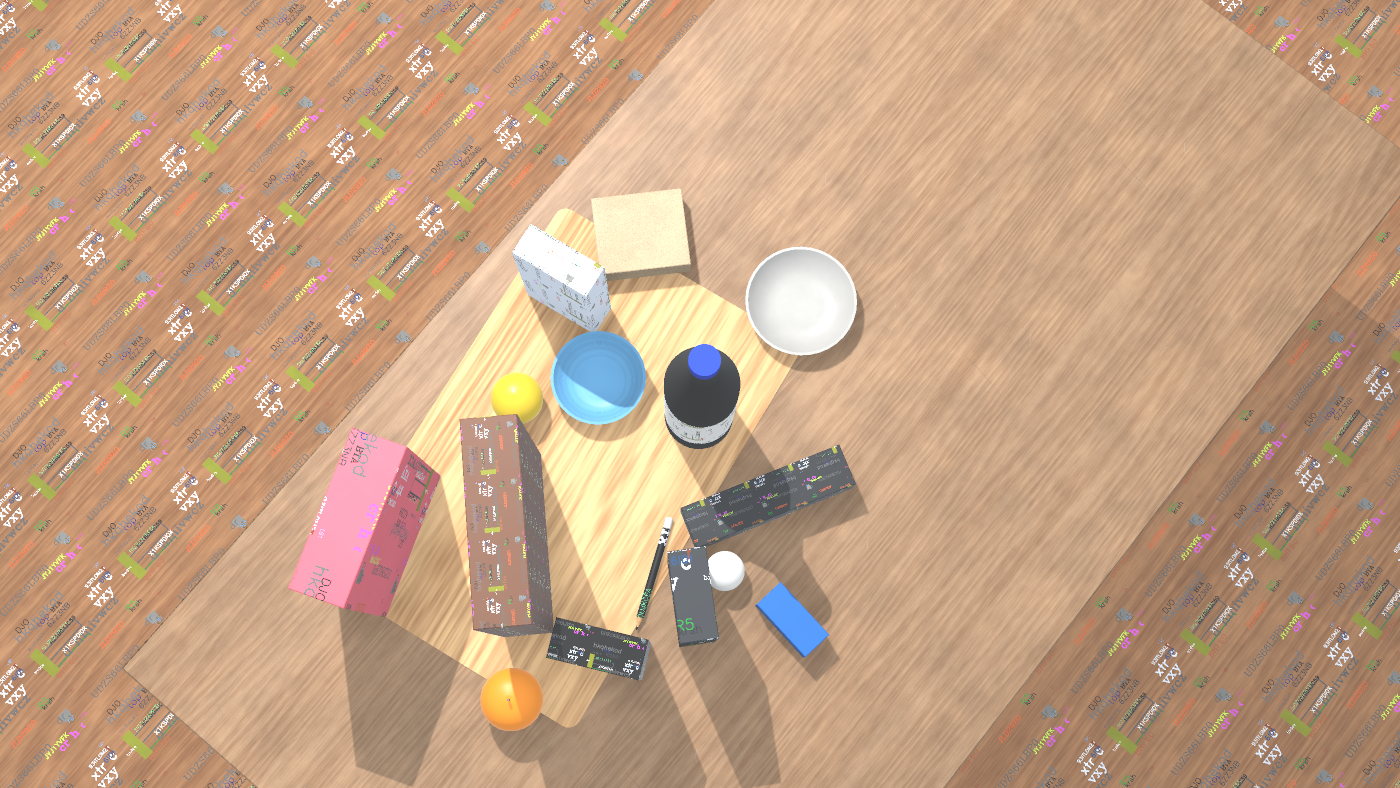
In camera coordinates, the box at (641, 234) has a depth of 1.69 metres.
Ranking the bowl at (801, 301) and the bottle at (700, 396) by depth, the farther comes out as the bowl.
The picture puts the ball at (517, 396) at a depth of 1.63 metres.
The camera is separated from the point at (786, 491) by 1.63 metres.
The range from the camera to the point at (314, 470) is 1.67 metres.
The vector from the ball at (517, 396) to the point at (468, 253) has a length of 0.89 metres.
